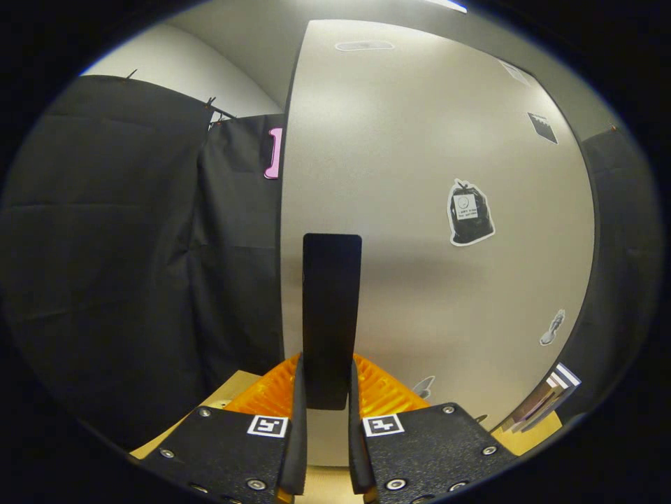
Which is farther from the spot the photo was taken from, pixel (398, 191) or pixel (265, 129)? pixel (265, 129)
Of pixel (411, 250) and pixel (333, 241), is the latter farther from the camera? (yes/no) no
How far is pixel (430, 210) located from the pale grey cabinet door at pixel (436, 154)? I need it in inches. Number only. 1.9
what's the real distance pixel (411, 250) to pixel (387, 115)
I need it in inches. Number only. 4.7
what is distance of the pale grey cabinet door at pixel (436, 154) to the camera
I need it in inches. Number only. 5.5
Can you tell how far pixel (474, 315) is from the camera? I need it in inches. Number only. 5.7
